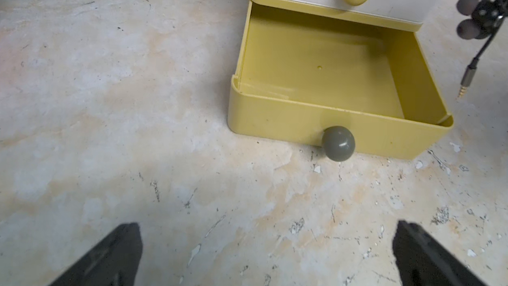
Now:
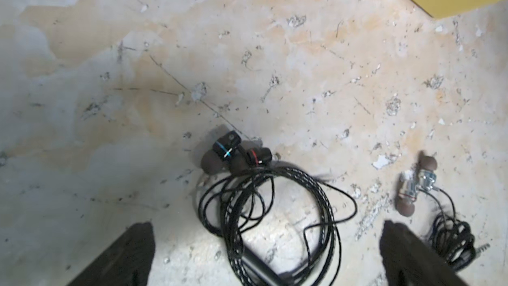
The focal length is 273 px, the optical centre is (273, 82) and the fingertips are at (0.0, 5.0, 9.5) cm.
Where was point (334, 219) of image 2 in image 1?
out of view
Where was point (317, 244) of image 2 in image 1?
out of view
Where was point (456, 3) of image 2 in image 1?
[416, 147]
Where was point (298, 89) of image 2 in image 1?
out of view
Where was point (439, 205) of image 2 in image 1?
out of view
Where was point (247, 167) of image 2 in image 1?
out of view
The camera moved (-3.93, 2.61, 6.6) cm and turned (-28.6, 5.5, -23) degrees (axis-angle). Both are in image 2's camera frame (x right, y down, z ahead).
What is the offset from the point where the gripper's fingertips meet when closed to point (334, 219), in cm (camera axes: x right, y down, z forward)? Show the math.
In image 1: out of view, so can't triangulate
Depth ≈ 16.9 cm
Right of the camera ≈ 3.8 cm
Down from the camera ≈ 7.9 cm
Offset = (right, down, depth) - fingertips = (3.8, 7.9, 16.9) - (0.0, 5.0, 9.5) = (3.8, 2.9, 7.4) cm
Between the fingers? no
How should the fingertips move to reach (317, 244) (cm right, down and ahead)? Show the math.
In image 1: out of view, so can't triangulate
Depth ≈ 16.9 cm
Right of the camera ≈ 2.8 cm
Down from the camera ≈ 9.4 cm
Offset = (right, down, depth) - fingertips = (2.8, 9.4, 16.9) - (0.0, 5.0, 9.5) = (2.8, 4.4, 7.4) cm
Between the fingers? no
